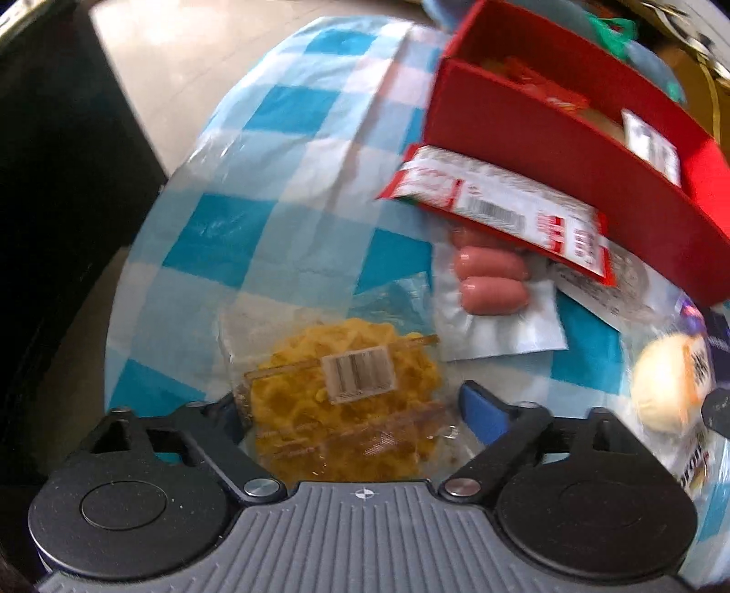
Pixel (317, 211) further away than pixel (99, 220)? no
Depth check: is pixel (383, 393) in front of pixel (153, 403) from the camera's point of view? yes
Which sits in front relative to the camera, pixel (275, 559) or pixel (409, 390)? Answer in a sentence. Of pixel (409, 390) and pixel (275, 559), the one nearer the lens is pixel (275, 559).
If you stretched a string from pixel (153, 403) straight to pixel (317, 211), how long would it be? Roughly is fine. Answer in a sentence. A straight line from pixel (153, 403) to pixel (317, 211) would be 134 mm long.
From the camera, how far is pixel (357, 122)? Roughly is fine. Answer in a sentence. The scene depth at pixel (357, 122) is 202 mm.
